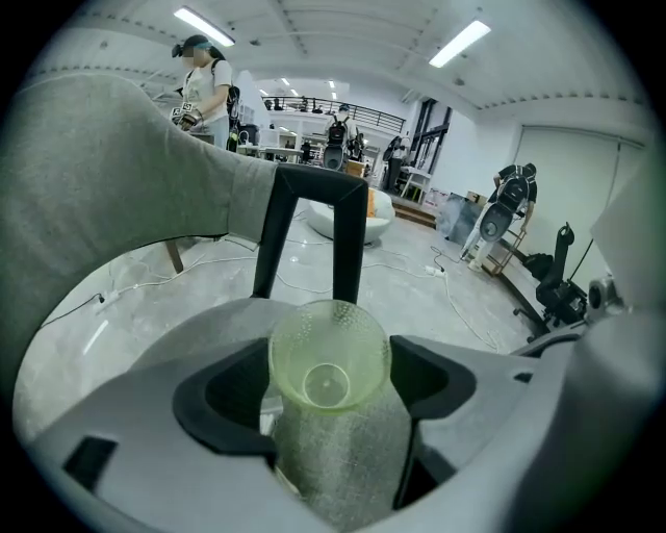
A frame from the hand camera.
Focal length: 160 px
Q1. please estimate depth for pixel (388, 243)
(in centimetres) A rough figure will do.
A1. 168 cm

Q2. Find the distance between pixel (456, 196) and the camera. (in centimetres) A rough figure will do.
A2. 244 cm

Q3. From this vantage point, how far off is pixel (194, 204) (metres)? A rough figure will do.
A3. 0.17 m

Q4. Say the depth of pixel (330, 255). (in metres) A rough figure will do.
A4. 1.22 m

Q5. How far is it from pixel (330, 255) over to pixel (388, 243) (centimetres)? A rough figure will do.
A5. 81 cm

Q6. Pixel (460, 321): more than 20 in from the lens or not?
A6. yes

